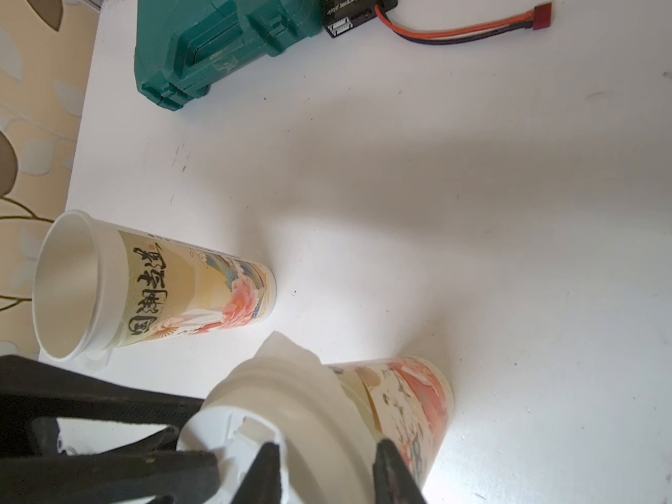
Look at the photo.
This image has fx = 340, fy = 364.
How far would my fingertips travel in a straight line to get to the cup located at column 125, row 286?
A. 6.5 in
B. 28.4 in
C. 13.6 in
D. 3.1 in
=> A
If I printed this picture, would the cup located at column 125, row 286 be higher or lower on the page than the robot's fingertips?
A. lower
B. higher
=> B
